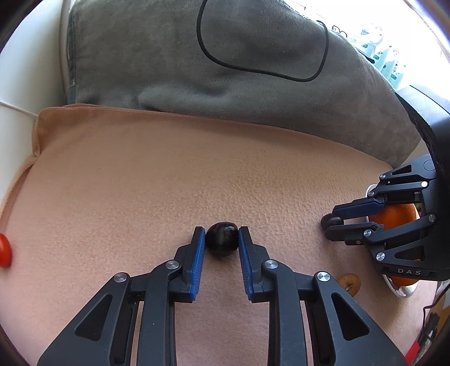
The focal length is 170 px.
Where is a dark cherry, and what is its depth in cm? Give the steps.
Position in the image: (221, 239)
Endpoints: (221, 221), (221, 256)
Apparent span = 256 − 221 = 35 px
Real span ≈ 2.5 cm
Depth = focal length × real span / apparent span = 170 × 2.5 / 35 = 12.1 cm
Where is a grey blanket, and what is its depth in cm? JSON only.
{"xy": [135, 53], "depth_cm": 14.1}
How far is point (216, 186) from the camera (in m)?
0.158
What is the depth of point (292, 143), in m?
0.230
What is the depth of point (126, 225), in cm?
11.6
